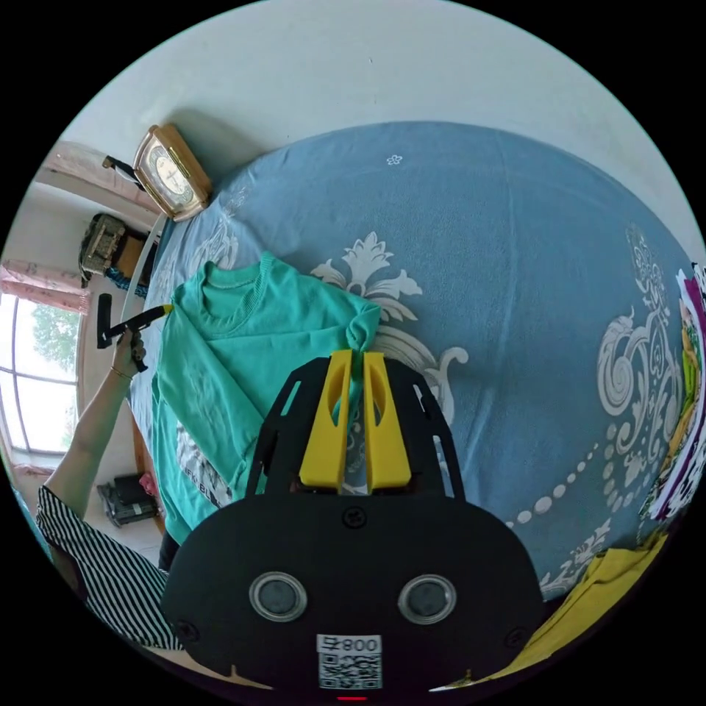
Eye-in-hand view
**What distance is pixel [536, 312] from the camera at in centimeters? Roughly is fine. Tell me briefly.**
Close to 15 centimetres.

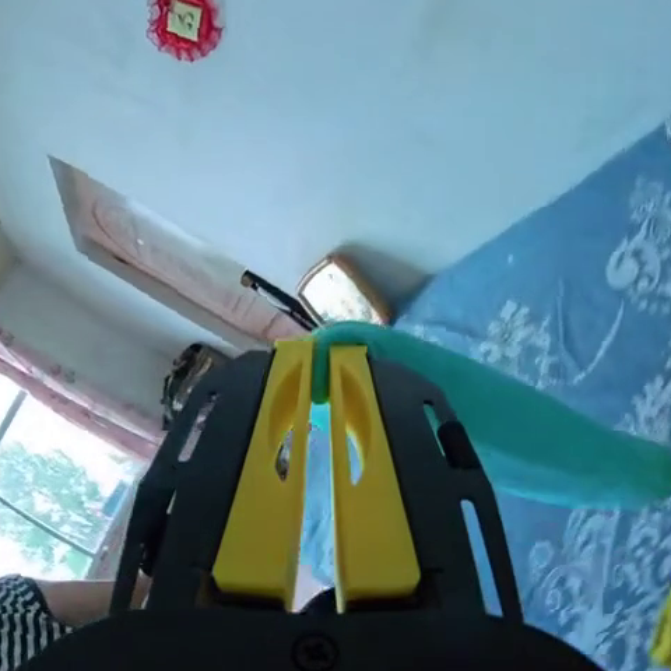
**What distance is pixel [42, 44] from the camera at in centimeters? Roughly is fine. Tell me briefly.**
Close to 101 centimetres.

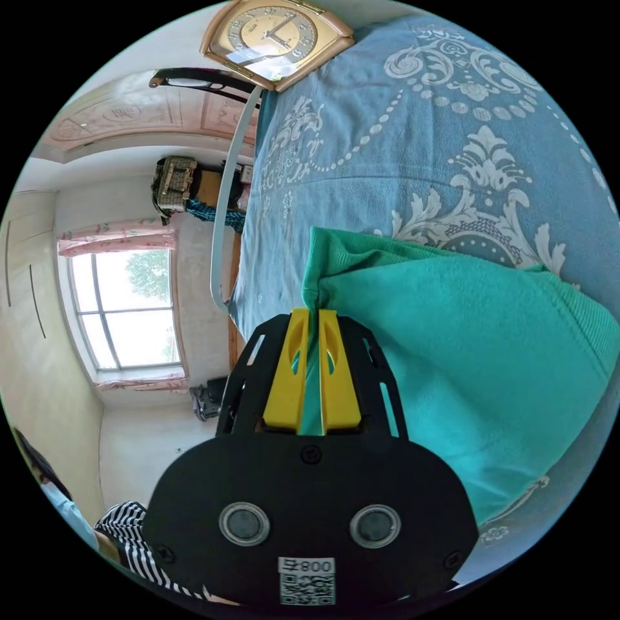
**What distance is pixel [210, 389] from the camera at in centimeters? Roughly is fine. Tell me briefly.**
Close to 311 centimetres.

